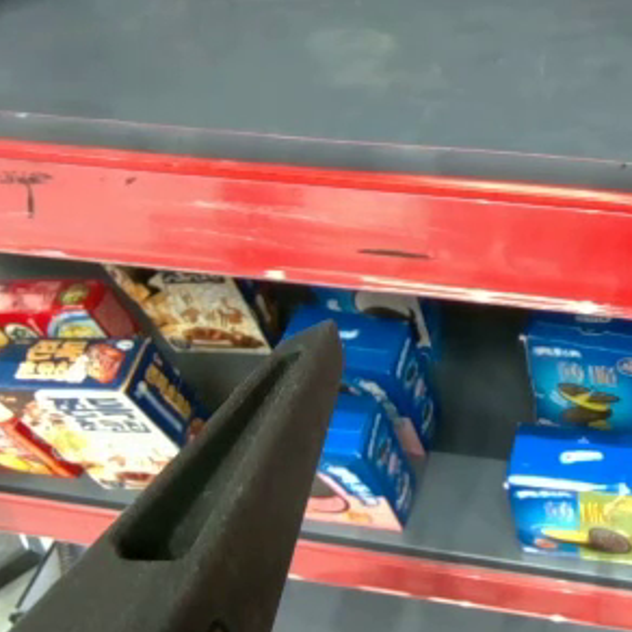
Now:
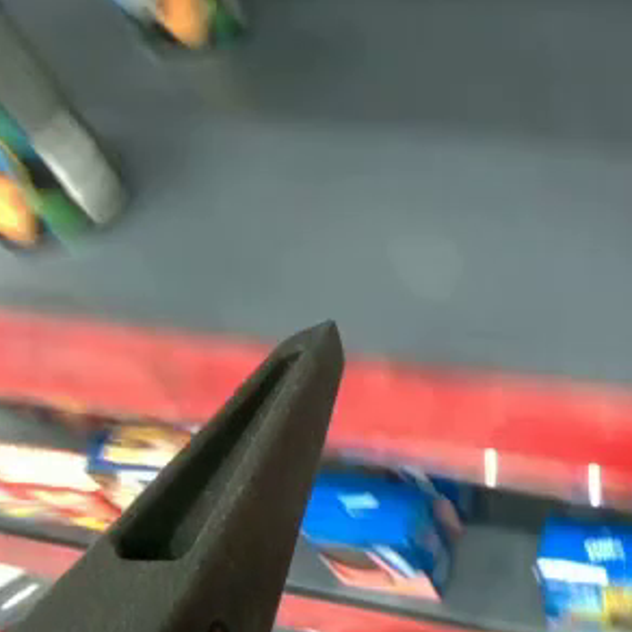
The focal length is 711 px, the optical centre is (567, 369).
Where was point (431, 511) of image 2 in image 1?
[391, 431]
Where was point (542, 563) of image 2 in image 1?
[513, 481]
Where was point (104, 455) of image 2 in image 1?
[17, 374]
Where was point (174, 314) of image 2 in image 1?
[41, 118]
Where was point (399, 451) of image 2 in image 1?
[327, 280]
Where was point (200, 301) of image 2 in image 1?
[75, 104]
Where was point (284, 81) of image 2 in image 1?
out of view
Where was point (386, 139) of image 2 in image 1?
out of view
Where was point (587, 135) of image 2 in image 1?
out of view
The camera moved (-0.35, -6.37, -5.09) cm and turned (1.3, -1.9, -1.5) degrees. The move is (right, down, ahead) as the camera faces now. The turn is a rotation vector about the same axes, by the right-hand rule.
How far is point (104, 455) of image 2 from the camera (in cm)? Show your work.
Same point in image 1: (17, 374)
Lens distortion: small
Corrected for the turn = (17, 374) rotated by (-1.3, 1.9, 1.5) degrees = (54, 376)
Disparity in y = 376 - 455 = -79 px
Pixels from centre = 376 - 369 = 7 px
Depth = (focal length × move down - pixels from centre × move ahead) / disparity = (711 × (-6.37) - 7 × (-5.09)) / (-79) = (-4529.07 - (-35.63)) / (-79) = -4493.44 / (-79) = 56.9 cm
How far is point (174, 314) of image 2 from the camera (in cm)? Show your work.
Same point in image 1: (41, 118)
Lens distortion: small
Corrected for the turn = (41, 118) rotated by (-1.3, 1.9, 1.5) degrees = (87, 129)
Disparity in y = 129 - 314 = -185 px
Pixels from centre = 129 - 369 = -240 px
Depth = (focal length × move down - pixels from centre × move ahead) / disparity = (711 × (-6.37) - (-240) × (-5.09)) / (-185) = (-4529.07 - 1221.6) / (-185) = -5750.67 / (-185) = 31.1 cm
